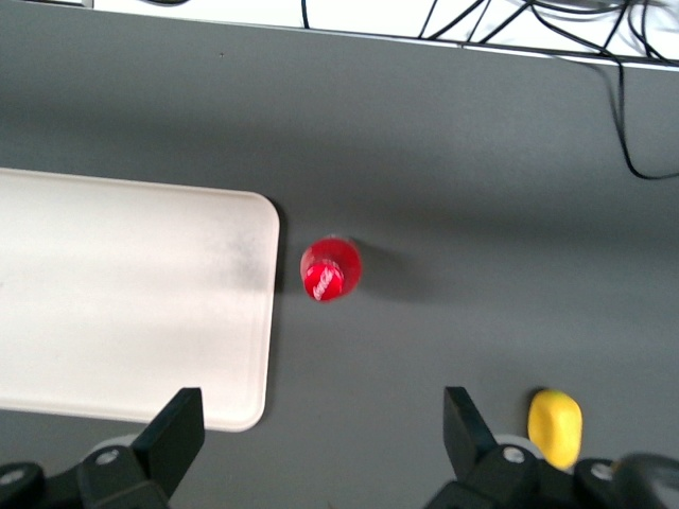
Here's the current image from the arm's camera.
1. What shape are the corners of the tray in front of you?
Rounded
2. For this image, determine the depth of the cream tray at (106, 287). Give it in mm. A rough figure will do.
456 millimeters
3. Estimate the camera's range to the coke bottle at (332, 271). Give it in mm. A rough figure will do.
273 millimeters
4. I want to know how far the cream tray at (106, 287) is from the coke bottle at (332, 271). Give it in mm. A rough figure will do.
318 millimeters
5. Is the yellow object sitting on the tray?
No, it's off the tray.
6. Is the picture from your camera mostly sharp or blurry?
Sharp
